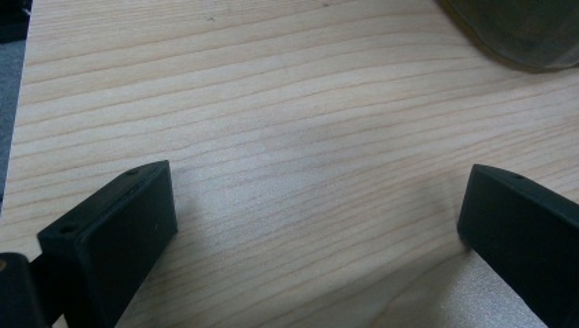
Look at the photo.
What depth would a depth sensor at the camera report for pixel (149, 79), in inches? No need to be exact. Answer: ~5 inches
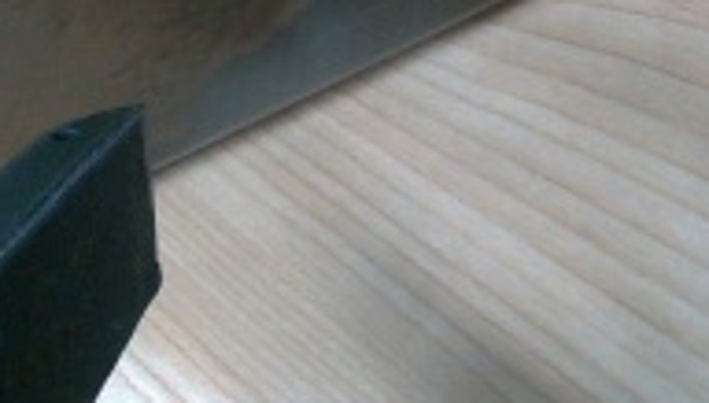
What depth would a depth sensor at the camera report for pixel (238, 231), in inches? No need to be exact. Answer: ~7 inches
